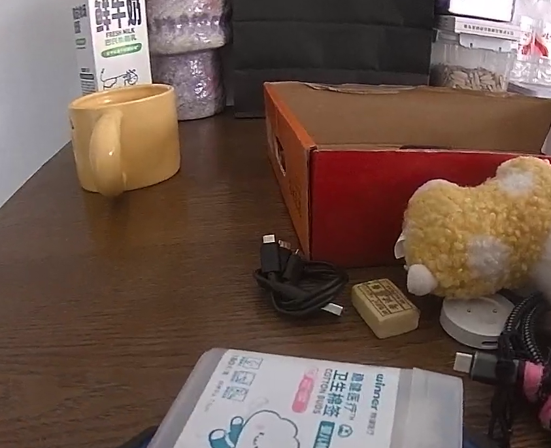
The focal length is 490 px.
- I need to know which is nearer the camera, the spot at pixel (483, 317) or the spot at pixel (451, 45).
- The spot at pixel (483, 317).
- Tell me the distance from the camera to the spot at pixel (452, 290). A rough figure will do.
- 21 centimeters.
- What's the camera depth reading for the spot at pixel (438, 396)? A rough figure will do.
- 12 centimeters.
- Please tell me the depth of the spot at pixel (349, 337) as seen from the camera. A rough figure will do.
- 22 centimeters.
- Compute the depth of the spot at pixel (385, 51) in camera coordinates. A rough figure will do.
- 60 centimeters.
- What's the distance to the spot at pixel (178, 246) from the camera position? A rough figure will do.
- 31 centimeters.
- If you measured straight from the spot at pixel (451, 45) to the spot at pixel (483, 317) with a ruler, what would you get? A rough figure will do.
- 49 centimeters.
